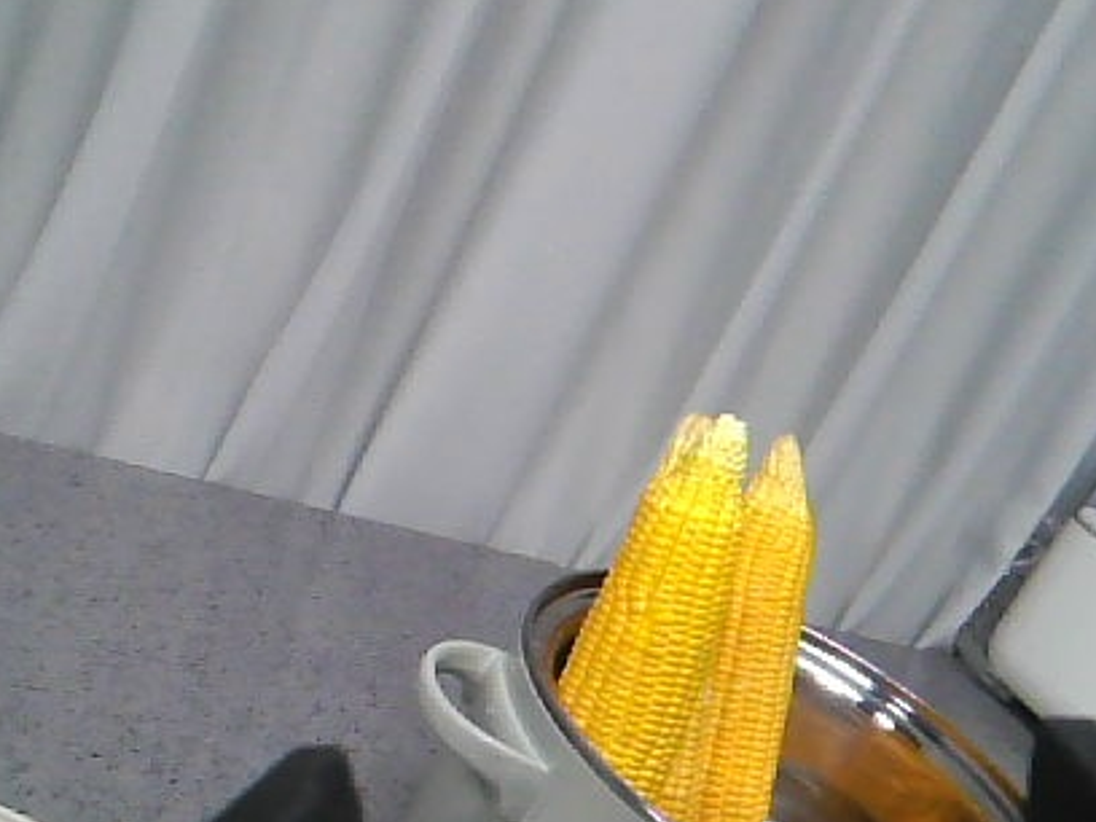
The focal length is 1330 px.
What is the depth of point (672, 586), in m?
0.469
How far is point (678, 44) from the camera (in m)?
0.777
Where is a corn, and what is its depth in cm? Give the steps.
Location: (640, 670)
Endpoints: (593, 602), (723, 623)
Span in the image = sqrt((723 - 593)^2 + (623 - 602)^2) = 132 px
Real span: about 4.7 cm
Distance = focal length * real span / span in the image = 1330 * 4.7 / 132 = 47.4 cm
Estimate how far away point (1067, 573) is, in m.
1.076
